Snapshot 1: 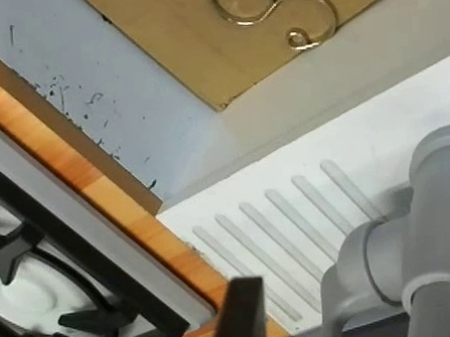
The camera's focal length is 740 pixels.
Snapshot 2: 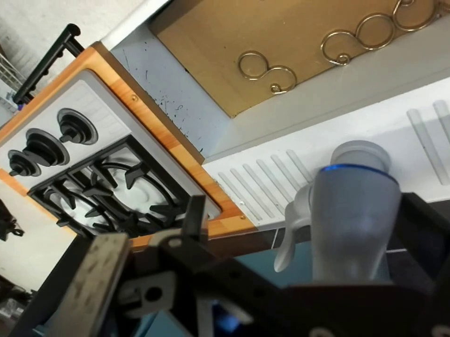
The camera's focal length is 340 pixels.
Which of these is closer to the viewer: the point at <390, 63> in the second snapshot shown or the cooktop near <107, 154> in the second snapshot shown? The point at <390, 63> in the second snapshot shown.
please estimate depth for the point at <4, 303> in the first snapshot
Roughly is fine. 18 inches.
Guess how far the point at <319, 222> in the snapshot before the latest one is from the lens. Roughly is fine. 14 inches.
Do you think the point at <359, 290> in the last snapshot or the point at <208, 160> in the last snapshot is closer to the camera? The point at <359, 290> in the last snapshot.
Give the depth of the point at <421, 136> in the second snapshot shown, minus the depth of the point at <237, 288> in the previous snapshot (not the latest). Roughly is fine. 4 inches.
